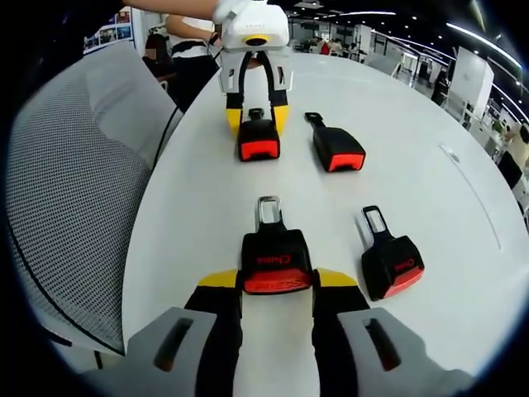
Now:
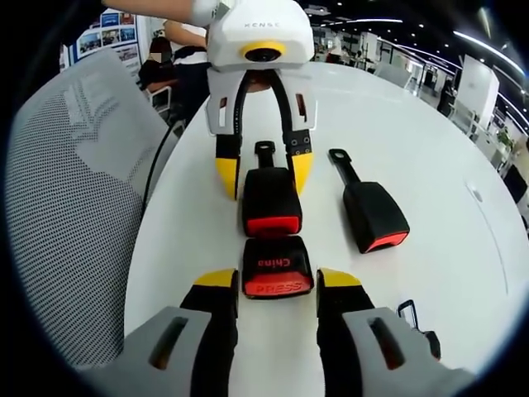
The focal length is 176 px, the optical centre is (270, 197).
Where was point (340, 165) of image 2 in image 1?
[313, 122]
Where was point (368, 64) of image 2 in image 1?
[361, 56]
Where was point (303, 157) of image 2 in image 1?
[282, 108]
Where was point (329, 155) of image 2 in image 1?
[305, 116]
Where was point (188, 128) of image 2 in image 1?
[192, 107]
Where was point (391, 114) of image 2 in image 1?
[370, 93]
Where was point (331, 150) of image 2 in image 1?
[306, 113]
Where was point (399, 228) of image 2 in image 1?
[356, 150]
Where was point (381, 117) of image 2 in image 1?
[359, 94]
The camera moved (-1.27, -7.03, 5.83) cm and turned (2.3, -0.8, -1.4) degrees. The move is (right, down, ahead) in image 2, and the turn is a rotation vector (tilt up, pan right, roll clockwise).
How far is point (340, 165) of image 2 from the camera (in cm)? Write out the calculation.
Match in image 1: (313, 122)
Lens distortion: too large to triangulate
Estimated depth ≈ 21.6 cm
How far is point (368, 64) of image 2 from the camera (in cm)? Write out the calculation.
Match in image 1: (361, 56)
Lens distortion: too large to triangulate
Estimated depth ≈ 287.3 cm
